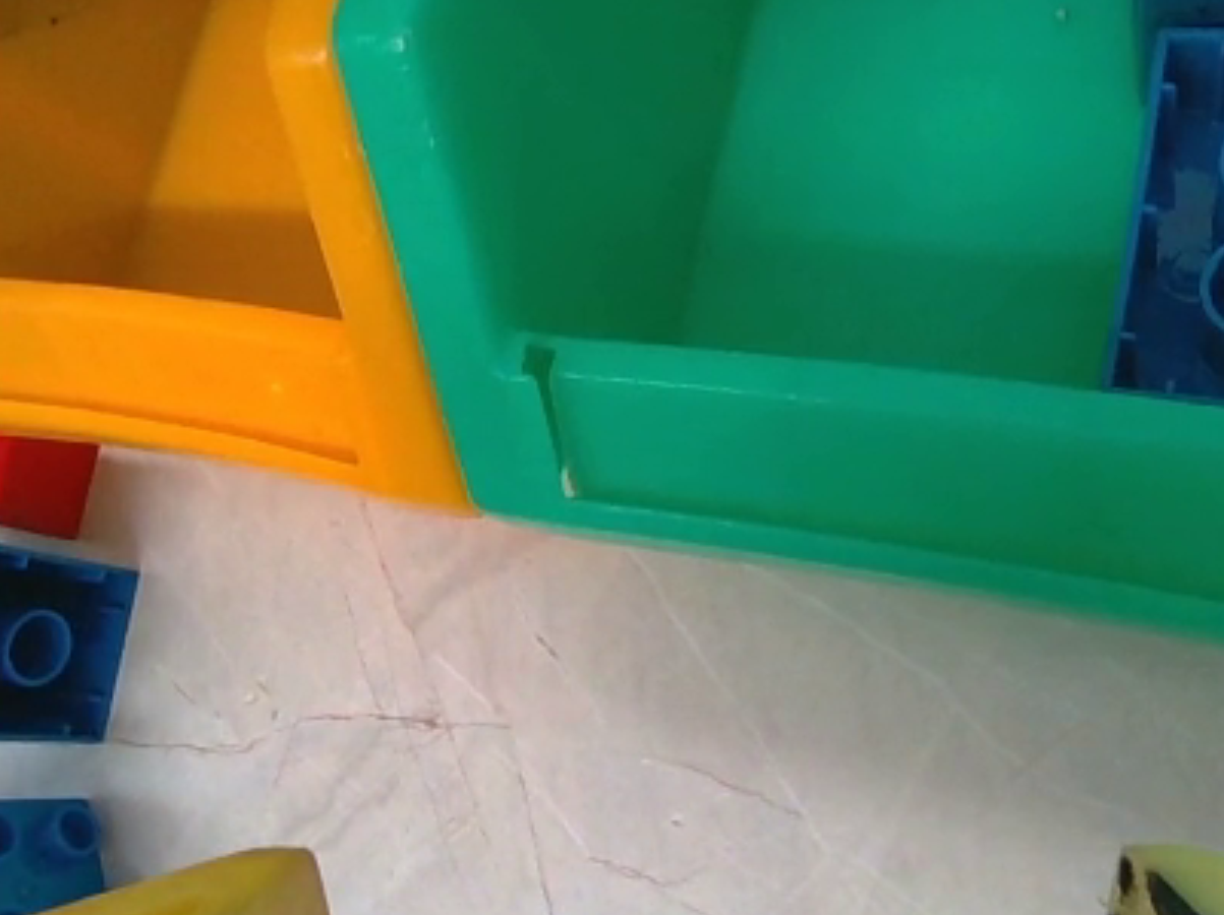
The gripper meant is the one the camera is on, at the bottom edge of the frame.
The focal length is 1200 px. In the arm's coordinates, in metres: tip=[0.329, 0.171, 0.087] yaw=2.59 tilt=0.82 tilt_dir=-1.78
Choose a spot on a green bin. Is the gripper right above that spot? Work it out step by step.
Green bin: pixel (956, 471)
Where the gripper would land: (905, 873)
Offset right in the image ~ 0.017 m
Offset up in the image ~ 0.042 m
Image right, in the arm's axes = (cos(yaw), sin(yaw)) = (cos(2.59), sin(2.59)) = (-0.852, 0.524)
Image up, in the arm's axes = (-sin(yaw), cos(yaw)) = (-0.524, -0.852)
Move = offset right * image right + offset up * image up = 0.017 * (-0.852, 0.524) + 0.042 * (-0.524, -0.852) = (-0.036, -0.027) m
Target = tip + move = (0.329, 0.171) + (-0.036, -0.027) = (0.293, 0.144) m
Length of the move = sqrt((-0.036)**2 + (-0.027)**2) = 0.045 m
Lined up (within 0.02 m)? 0.045 >= 0.02, so no
